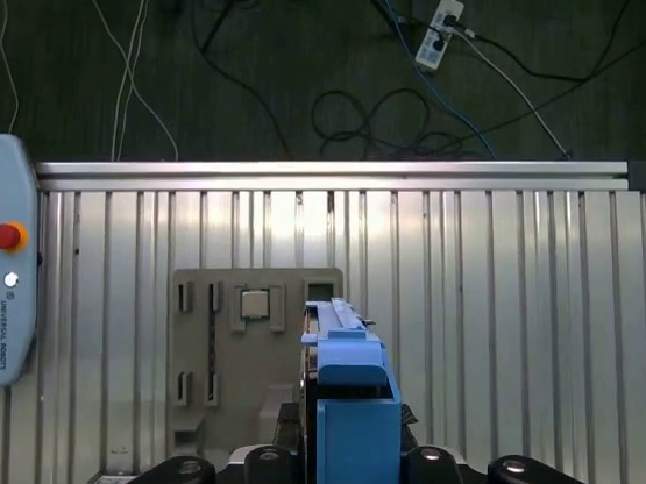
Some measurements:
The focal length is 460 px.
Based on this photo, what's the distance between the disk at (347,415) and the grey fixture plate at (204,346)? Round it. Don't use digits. Nineteen inches
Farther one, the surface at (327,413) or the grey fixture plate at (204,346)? The grey fixture plate at (204,346)
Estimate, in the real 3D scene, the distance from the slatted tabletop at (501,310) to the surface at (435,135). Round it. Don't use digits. Thirty-nine inches
